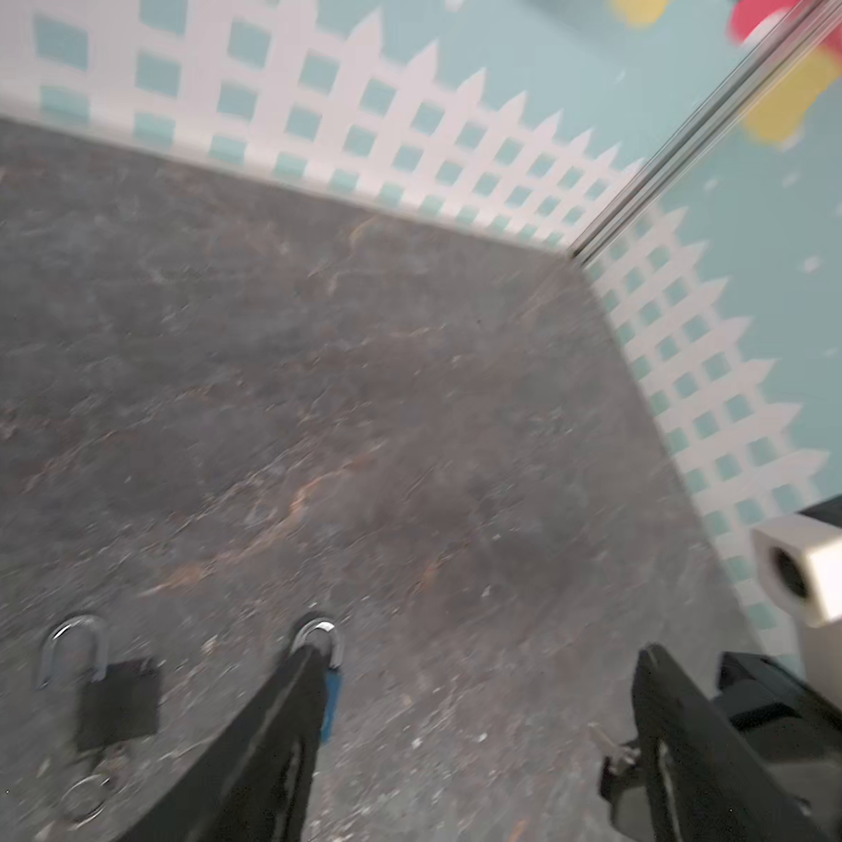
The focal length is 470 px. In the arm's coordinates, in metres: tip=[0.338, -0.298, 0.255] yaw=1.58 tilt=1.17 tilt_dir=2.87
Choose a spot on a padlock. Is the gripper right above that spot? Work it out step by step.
Padlock: pixel (119, 694)
Where the gripper would land: (228, 736)
Gap right in the image ≈ -0.057 m
Gap up in the image ≈ 0.016 m
Image right, in the arm's axes = (cos(yaw), sin(yaw)) = (cos(1.58), sin(1.58)) = (-0.009, 1.000)
Image up, in the arm's axes = (-sin(yaw), cos(yaw)) = (-1.000, -0.009)
Move = gap right · image right + gap up · image up = -0.057 · (-0.009, 1.000) + 0.016 · (-1.000, -0.009) = (-0.015, -0.057) m
Goal = tip + move = (0.338, -0.298) + (-0.015, -0.057) = (0.323, -0.355) m
Distance to move = √((-0.015)² + (-0.057)²) = 0.059 m
Lined up (within 0.02 m)? 0.059 ≥ 0.02, so no
